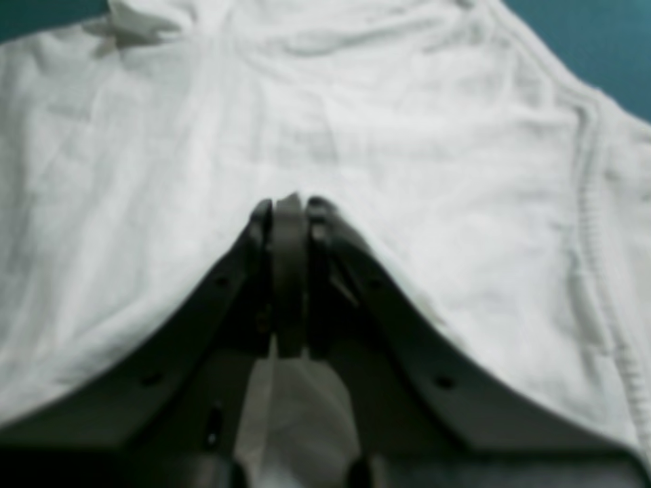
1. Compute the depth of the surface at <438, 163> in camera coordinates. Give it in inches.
The depth is 7.6 in.
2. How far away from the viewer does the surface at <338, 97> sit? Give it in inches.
Somewhere near 8.6 in.
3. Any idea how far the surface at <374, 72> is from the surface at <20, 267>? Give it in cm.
Just about 23.8 cm.
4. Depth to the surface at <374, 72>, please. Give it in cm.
It's about 22.4 cm away.
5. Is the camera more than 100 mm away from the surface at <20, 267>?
yes
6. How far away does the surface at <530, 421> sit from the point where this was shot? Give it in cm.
Depth: 5.1 cm.
